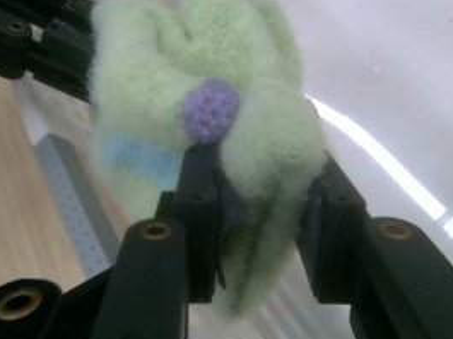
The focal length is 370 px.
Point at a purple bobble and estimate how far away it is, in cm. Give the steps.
Location: (212, 101)
Endpoints: (188, 131), (232, 88)
Apparent size = sqrt((232 - 188)^2 + (131 - 88)^2) = 62 px
True size ≈ 1.6 cm
Depth = focal length * true size / apparent size = 370 * 1.6 / 62 = 9.5 cm
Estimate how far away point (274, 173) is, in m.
0.083
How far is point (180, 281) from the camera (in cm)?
5.6
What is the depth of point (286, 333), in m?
0.172
